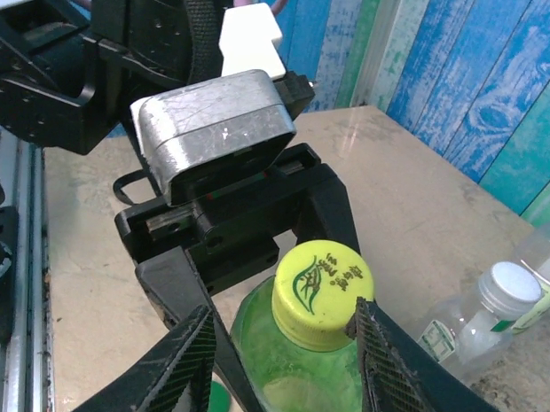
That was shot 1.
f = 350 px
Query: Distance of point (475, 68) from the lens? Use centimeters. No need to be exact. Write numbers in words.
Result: Sixty-three centimetres.
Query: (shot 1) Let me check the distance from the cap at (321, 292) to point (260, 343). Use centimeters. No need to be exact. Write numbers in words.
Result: Four centimetres.
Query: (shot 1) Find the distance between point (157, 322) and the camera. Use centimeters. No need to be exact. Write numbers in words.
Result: Thirty-eight centimetres.
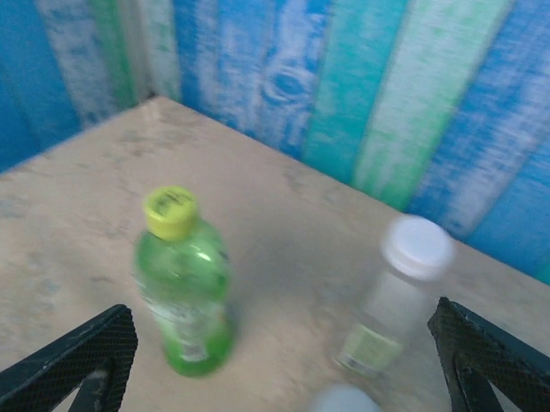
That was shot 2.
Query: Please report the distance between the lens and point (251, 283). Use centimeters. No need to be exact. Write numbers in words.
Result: Forty-two centimetres.
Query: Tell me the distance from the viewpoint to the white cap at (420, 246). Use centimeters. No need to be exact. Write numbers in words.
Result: Twenty-two centimetres.
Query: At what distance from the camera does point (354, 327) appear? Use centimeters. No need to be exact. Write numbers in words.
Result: Twenty-eight centimetres.
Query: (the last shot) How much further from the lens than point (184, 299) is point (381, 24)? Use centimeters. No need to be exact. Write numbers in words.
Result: Eighteen centimetres.
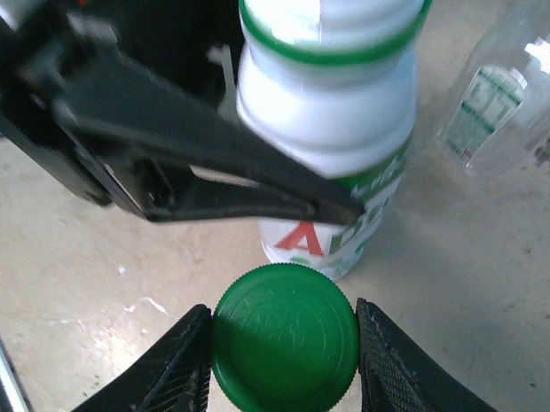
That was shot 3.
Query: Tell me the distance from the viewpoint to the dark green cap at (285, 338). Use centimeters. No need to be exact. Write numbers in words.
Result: Nine centimetres.
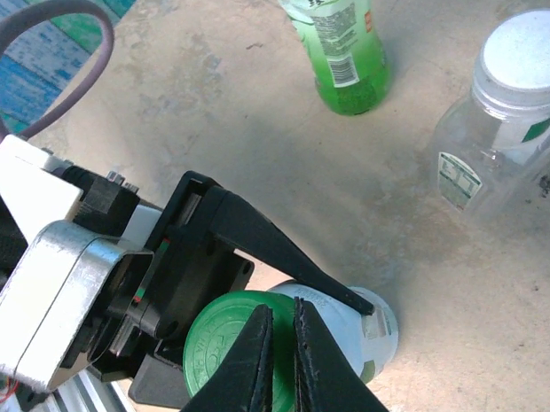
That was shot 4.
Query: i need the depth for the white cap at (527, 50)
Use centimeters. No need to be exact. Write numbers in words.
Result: Fourteen centimetres.
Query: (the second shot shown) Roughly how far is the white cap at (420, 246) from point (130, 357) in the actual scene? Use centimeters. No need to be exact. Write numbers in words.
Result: Eighteen centimetres.
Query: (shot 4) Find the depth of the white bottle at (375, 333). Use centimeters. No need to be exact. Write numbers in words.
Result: Sixteen centimetres.
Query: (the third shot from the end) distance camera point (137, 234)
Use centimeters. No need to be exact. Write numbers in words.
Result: Forty-five centimetres.
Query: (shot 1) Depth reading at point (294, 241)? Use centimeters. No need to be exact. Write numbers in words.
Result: Forty-nine centimetres.
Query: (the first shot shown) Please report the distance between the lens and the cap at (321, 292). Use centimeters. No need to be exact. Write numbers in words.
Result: Ten centimetres.
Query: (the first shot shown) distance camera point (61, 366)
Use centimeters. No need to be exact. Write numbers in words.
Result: Thirty-three centimetres.
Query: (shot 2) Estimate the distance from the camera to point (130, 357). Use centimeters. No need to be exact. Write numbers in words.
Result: Nine centimetres.
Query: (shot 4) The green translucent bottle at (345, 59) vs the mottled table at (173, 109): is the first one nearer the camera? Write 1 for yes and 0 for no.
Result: 1
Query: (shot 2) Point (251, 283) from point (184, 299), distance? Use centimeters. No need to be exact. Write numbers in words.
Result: Twenty centimetres.
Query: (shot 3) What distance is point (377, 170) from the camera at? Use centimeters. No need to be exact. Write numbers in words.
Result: Ten centimetres.
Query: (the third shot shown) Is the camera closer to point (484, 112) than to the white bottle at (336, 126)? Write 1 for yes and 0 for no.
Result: 0
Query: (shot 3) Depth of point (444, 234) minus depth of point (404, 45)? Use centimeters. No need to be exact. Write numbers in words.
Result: Seventeen centimetres.
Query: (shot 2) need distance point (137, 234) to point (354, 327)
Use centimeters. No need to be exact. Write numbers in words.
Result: Thirty centimetres.
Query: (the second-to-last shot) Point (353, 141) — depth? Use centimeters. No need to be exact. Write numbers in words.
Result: Nine centimetres.
